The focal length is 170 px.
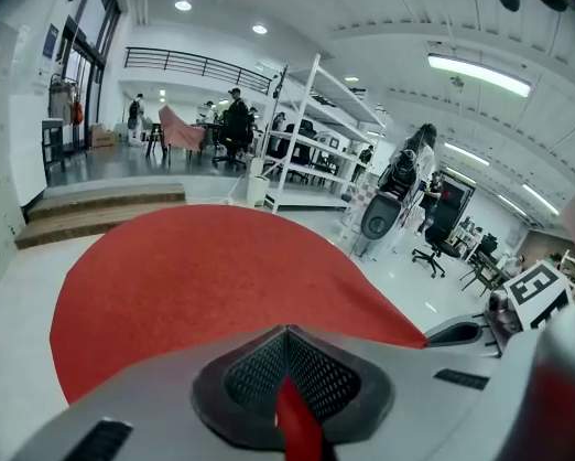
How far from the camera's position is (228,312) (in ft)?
0.550

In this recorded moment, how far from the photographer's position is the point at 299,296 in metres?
0.218

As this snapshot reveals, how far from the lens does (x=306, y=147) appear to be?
2805mm

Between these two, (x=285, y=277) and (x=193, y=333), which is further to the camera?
(x=285, y=277)

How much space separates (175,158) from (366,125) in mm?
3662

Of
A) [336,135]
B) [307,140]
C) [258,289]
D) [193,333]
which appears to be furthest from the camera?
[336,135]

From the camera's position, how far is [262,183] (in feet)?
6.828

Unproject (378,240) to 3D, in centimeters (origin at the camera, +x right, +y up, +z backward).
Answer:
(99.5, -10.2, -169.1)

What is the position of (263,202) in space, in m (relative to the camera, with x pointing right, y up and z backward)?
(-0.326, 0.391, -2.272)

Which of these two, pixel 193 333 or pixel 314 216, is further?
pixel 314 216

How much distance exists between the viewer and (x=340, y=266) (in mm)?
308

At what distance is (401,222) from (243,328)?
1.849 meters

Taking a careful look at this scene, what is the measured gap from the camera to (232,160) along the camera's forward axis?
2.863m

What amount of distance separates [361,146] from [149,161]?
3.847 metres

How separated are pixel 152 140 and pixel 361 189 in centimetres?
346.2

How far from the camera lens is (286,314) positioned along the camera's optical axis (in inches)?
7.33

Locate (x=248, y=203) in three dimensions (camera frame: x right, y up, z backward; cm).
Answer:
(-53.0, 37.2, -222.1)

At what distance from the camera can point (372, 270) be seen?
1621 mm

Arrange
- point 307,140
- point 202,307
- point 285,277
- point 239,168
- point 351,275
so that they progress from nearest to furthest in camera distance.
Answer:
point 202,307, point 285,277, point 351,275, point 307,140, point 239,168

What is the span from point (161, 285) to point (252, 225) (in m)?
0.221

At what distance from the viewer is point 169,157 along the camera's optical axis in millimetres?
2150

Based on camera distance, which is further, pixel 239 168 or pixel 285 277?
pixel 239 168

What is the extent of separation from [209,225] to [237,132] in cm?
306.0
